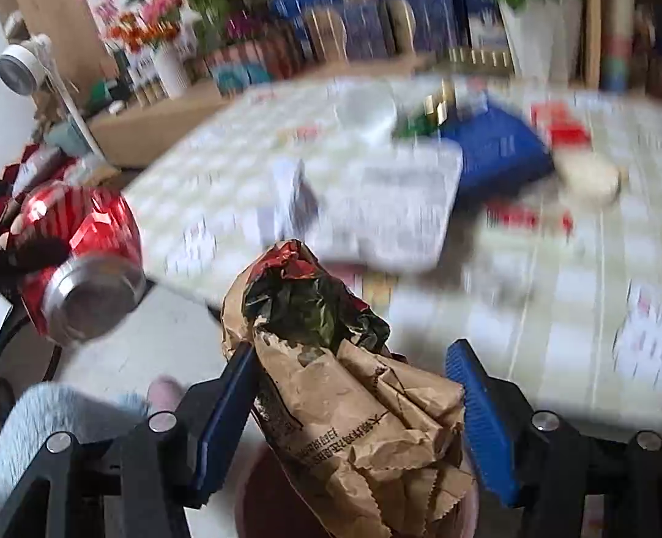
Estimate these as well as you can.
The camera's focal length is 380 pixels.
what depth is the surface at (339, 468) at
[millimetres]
95

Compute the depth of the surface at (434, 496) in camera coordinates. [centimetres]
9.0

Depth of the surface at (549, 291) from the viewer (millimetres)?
271

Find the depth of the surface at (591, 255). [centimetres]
28.0

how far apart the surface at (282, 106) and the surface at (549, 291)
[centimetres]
60.3

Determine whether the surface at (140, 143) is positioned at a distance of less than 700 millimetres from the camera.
No

